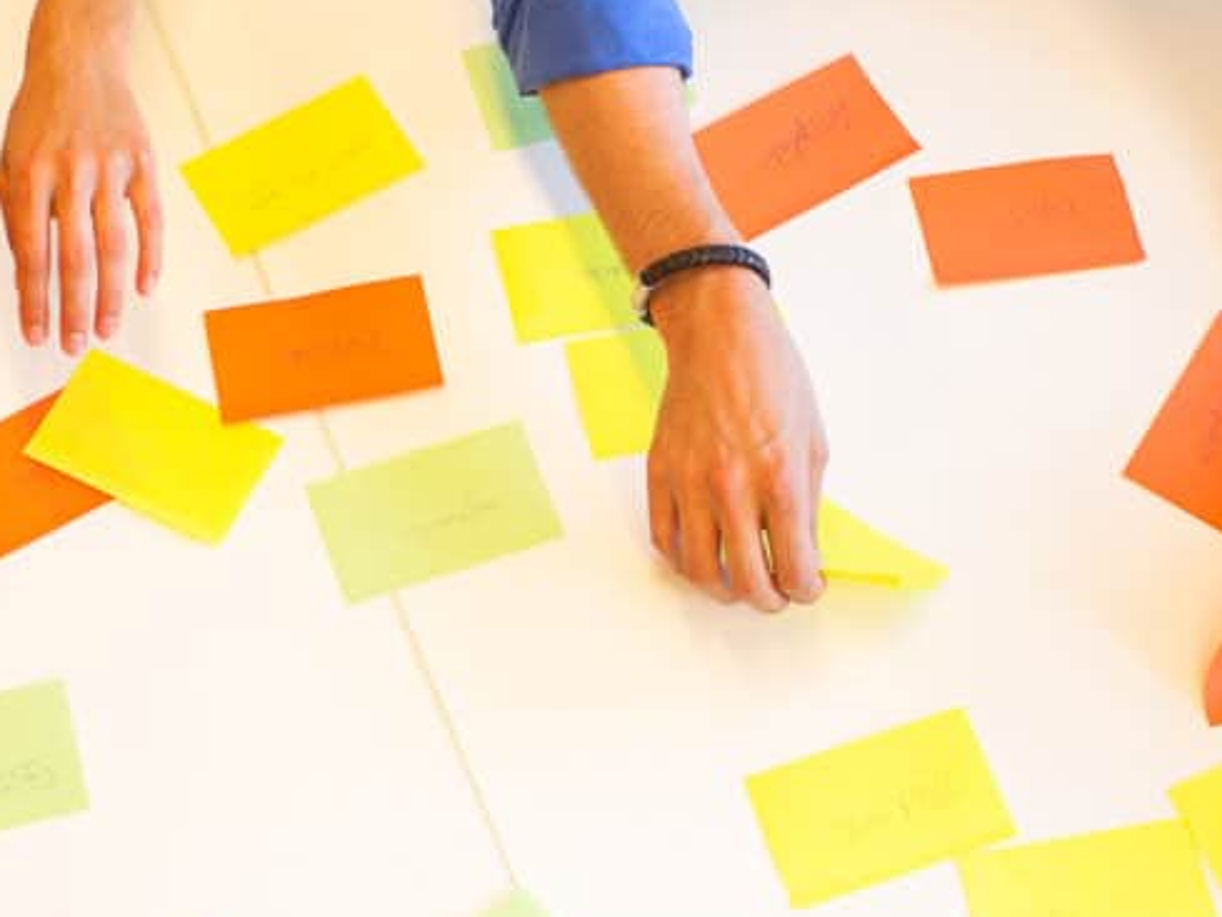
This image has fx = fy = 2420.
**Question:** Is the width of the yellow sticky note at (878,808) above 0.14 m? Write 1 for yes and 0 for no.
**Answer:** 0

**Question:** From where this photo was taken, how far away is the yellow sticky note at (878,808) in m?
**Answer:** About 1.25 m.

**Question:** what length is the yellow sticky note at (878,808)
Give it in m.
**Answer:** Approximately 0.12 m.

